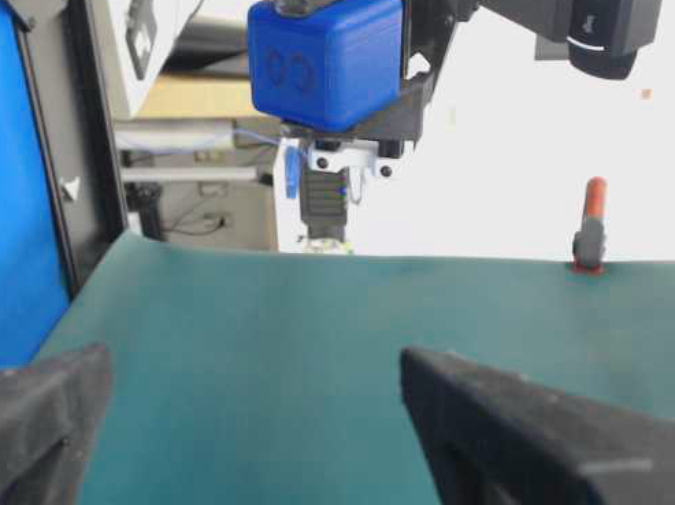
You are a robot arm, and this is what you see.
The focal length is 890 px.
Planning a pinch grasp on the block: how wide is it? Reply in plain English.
I'd estimate 5.6 cm.
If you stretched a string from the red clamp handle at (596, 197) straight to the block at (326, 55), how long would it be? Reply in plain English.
Approximately 75.0 cm.
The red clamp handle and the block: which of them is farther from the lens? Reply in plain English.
It would be the red clamp handle.
